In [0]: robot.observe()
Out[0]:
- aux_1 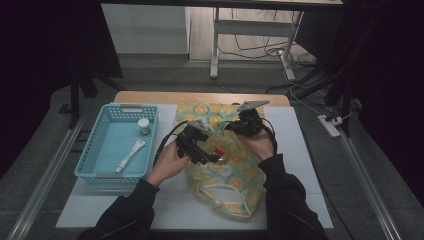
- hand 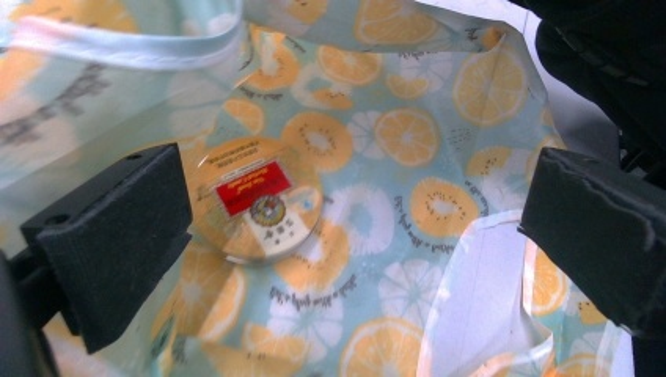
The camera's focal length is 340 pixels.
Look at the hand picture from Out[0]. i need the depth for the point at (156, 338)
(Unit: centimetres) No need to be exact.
15 cm
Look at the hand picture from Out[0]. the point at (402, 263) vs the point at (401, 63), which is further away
The point at (401, 63)
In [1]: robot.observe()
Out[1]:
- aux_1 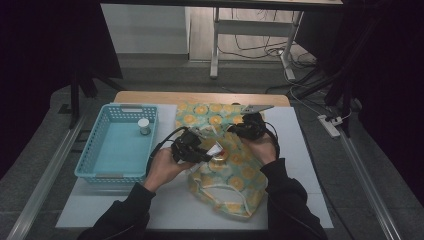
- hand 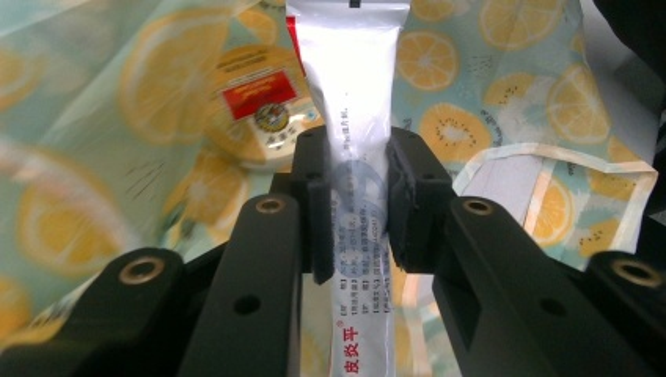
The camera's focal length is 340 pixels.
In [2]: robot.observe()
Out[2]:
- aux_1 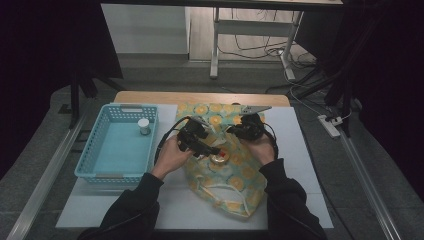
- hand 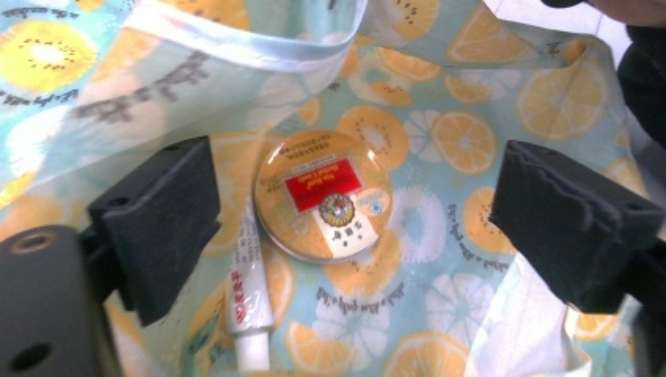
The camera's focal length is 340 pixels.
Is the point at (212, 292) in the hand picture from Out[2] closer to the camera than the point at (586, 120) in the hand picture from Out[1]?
Yes
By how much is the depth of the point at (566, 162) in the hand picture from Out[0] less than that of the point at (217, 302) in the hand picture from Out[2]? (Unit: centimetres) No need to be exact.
7 cm
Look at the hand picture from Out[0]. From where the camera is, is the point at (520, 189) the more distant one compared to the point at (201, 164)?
Yes
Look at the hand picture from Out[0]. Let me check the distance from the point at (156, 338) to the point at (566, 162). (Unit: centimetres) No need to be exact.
17 cm
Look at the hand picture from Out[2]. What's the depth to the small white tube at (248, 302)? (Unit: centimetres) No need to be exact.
15 cm
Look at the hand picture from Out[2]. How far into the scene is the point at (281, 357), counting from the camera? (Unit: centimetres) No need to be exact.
16 cm
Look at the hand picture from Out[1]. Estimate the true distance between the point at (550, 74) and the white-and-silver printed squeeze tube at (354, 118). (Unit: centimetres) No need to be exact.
18 cm
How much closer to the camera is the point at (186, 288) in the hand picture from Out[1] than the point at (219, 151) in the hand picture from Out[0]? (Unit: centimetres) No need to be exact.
12 cm
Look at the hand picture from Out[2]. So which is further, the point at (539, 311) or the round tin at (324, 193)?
The point at (539, 311)
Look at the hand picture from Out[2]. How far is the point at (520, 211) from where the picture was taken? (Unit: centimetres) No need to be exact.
9 cm
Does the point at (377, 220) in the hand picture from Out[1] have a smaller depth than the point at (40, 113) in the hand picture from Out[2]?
Yes
